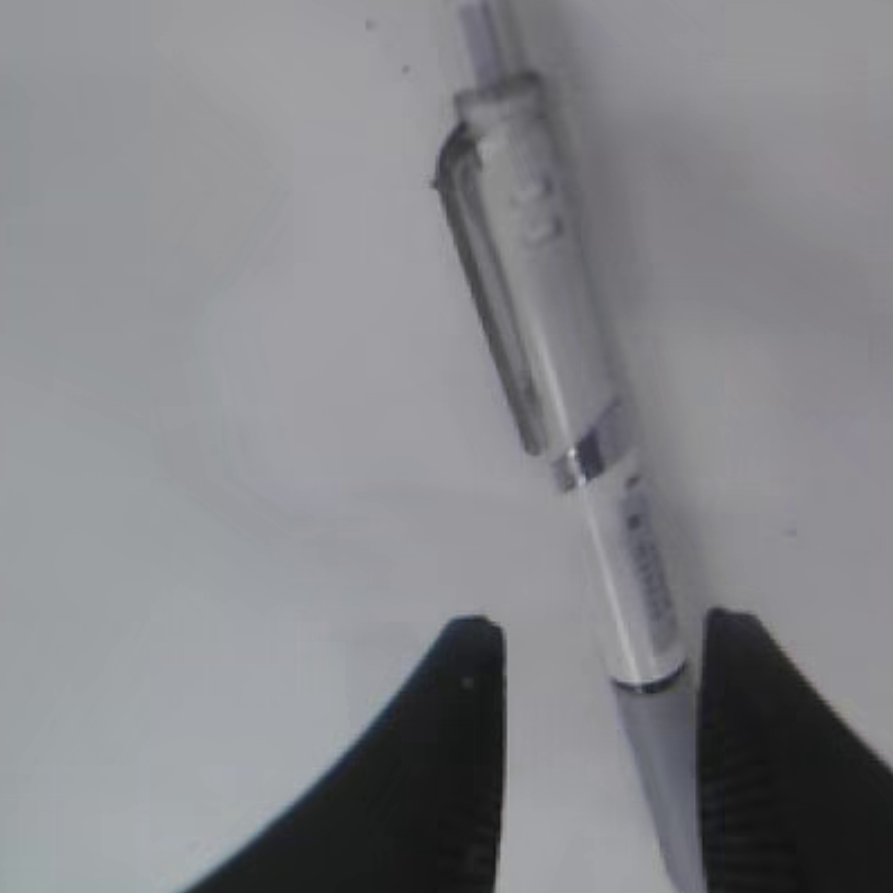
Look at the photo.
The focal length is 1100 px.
### Is the pen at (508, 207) inside 4 cm of the manipulator's finger tips? Return JSON.
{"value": false}

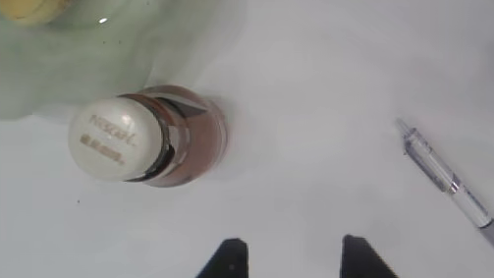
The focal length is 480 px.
### Is the silver pen at (417, 147) inside 40 cm of the manipulator's finger tips? Return JSON.
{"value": true}

